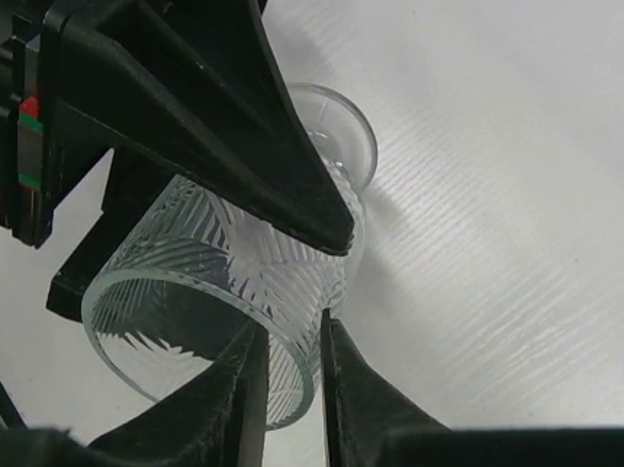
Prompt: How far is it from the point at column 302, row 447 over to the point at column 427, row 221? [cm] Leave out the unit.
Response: 13.1

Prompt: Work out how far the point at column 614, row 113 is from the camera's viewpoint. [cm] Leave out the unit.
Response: 27.4

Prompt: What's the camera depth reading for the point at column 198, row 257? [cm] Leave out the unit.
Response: 15.4

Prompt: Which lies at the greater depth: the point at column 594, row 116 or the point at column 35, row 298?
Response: point at column 35, row 298

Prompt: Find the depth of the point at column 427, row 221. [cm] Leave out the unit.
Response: 28.6

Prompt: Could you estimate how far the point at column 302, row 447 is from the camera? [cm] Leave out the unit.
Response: 28.4

